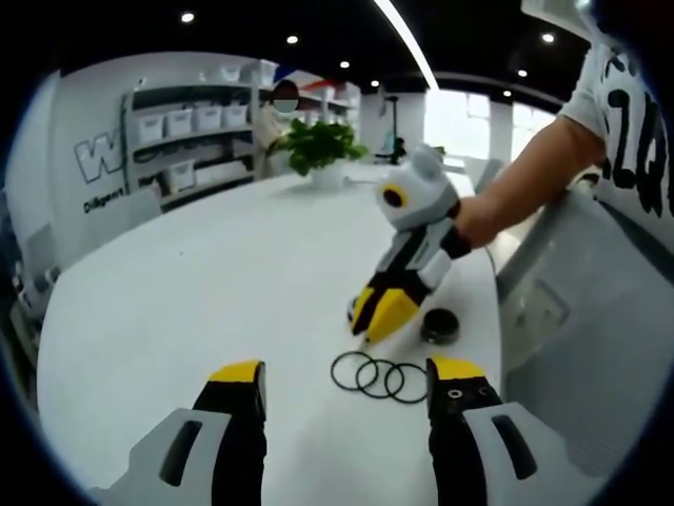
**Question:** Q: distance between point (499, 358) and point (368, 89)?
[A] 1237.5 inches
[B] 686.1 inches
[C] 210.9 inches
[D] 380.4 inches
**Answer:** [C]

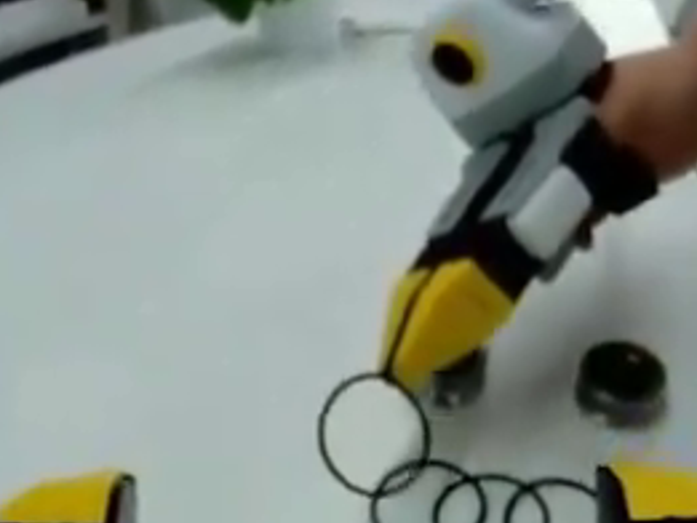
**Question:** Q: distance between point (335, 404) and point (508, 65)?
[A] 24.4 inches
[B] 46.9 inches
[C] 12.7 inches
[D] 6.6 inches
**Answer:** [D]

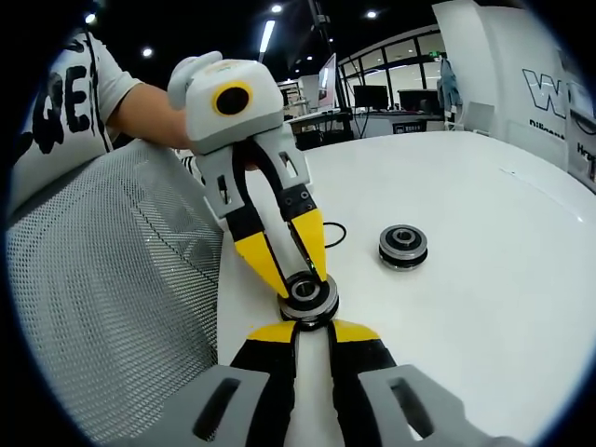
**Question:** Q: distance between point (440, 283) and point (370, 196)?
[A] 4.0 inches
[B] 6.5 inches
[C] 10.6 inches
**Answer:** [B]

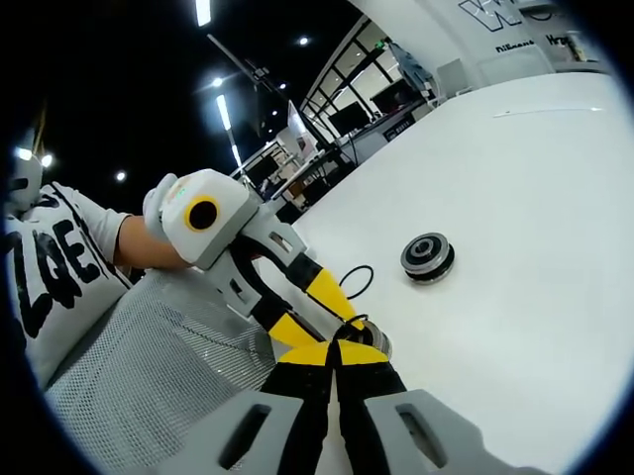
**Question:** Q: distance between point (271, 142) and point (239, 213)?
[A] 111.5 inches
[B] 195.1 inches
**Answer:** [B]

